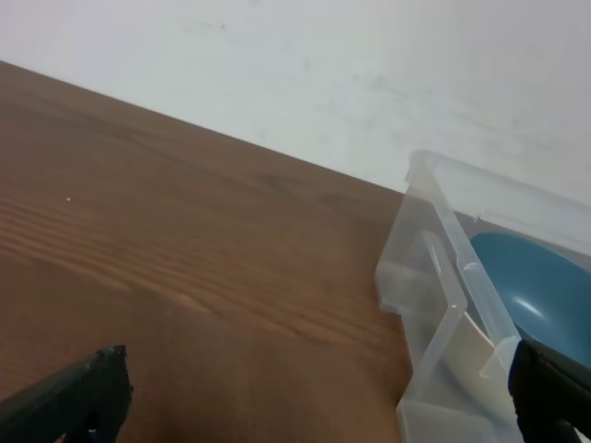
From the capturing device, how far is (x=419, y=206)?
33.4cm

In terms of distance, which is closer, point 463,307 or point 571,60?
point 463,307

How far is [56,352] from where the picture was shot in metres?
0.254

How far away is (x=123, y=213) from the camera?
0.386 meters

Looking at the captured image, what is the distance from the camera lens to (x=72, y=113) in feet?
1.691

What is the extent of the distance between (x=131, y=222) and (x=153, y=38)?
11.96 inches

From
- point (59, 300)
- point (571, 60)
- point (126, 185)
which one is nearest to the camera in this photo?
point (59, 300)

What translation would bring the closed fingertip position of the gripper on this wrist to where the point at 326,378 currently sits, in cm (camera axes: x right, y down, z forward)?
(2.1, 8.3, 20.2)

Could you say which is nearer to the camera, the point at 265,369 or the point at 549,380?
the point at 549,380

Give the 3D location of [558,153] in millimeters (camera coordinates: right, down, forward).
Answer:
(382, -99, 562)

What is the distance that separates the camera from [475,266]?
0.221 meters

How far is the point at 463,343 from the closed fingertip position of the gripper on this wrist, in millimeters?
191

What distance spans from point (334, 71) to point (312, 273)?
29.4cm

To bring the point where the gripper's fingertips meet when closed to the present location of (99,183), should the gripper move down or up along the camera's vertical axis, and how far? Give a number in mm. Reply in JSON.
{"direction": "up", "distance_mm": 72}

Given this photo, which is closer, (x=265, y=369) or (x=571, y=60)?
(x=265, y=369)

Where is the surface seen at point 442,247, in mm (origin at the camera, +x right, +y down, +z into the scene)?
(101, 18, 270)

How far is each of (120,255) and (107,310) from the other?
0.062 m

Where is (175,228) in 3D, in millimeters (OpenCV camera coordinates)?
(-116, 7, 392)

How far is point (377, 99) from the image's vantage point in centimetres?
55.2

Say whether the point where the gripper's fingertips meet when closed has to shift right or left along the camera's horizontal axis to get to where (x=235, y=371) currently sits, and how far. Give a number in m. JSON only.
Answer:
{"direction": "left", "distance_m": 0.045}

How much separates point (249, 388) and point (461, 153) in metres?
0.463

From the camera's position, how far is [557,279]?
1.183ft

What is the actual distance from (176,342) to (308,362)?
9.8cm

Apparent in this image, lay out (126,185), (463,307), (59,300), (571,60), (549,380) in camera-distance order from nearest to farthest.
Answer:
1. (549,380)
2. (463,307)
3. (59,300)
4. (126,185)
5. (571,60)

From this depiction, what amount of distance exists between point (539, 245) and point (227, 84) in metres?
0.439

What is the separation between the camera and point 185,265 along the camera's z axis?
35.3 cm

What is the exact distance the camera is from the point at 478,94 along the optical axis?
20.97 inches
